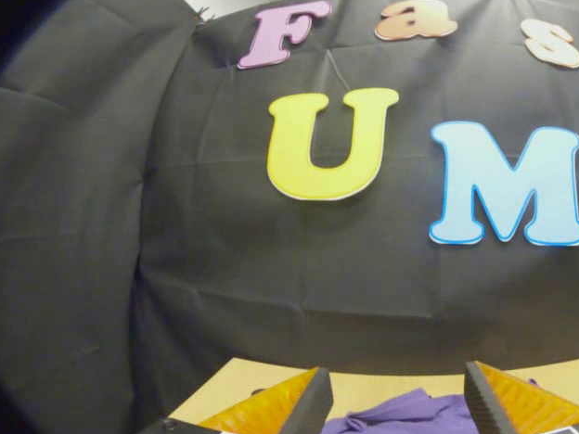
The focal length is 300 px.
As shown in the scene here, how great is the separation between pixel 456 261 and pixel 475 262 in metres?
0.04

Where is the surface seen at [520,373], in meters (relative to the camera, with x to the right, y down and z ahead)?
(0.499, 0.426, 0.442)

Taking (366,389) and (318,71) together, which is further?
(318,71)

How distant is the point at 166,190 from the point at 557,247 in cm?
114.1

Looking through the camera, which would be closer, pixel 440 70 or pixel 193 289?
pixel 440 70

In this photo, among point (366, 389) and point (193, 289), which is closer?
point (366, 389)

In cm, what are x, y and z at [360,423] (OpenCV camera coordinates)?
(8.4, 39.9, 38.5)

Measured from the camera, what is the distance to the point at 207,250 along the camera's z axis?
840 millimetres

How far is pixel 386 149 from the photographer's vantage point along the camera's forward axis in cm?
67.6

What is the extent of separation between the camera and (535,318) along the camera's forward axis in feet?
1.52

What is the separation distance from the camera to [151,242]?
95.4 centimetres

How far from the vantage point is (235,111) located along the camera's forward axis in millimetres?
907

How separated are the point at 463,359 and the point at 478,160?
1.774ft

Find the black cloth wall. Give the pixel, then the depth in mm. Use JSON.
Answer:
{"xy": [378, 284], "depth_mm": 626}

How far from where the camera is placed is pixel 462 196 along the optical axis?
22.20 inches

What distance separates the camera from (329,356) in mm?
656

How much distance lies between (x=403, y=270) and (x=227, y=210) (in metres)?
0.50

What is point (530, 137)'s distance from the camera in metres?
0.52
